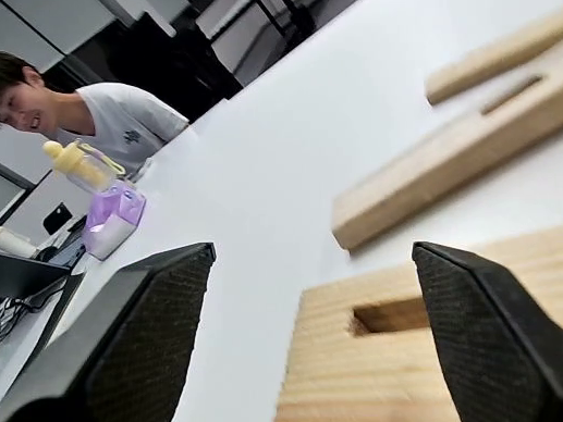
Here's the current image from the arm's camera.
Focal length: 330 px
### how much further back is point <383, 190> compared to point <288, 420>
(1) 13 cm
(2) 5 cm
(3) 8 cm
2

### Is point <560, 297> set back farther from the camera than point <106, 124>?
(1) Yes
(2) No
2

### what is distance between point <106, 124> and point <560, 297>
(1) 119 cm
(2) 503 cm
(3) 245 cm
1

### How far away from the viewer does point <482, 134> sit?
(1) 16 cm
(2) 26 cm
1

